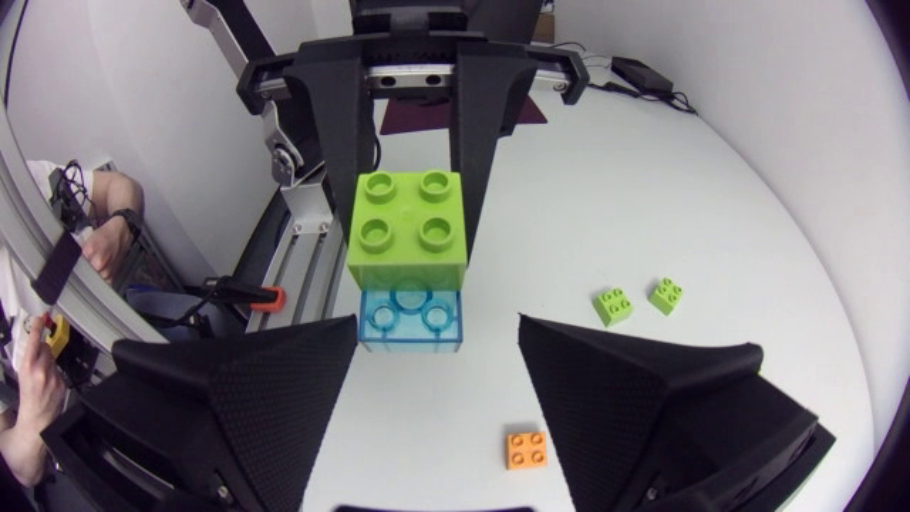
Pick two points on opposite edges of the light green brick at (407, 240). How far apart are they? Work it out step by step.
Actual size ≈ 3.4 cm
Edge pixels: (407, 174), (407, 289)
Apparent size = 289 - 174 = 115 px
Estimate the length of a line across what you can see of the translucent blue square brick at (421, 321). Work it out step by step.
Actual size ≈ 3.1 cm
Edge pixels: (359, 321), (461, 321)
Apparent size = 461 - 359 = 102 px
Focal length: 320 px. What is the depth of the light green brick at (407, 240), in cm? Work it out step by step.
Distance from the camera = focal length × actual size / apparent size = 320 × 3.4 / 115 = 9.5 cm
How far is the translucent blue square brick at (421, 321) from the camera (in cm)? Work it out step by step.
Distance from the camera = focal length × actual size / apparent size = 320 × 3.1 / 102 = 9.7 cm
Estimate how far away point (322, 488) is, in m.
0.208
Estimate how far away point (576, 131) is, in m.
0.593
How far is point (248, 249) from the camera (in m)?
1.437
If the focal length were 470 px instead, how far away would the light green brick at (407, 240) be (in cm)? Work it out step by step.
Distance from the camera = focal length × actual size / apparent size = 470 × 3.4 / 115 = 13.9 cm
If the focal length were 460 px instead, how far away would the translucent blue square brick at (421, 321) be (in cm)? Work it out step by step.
Distance from the camera = focal length × actual size / apparent size = 460 × 3.1 / 102 = 14.0 cm
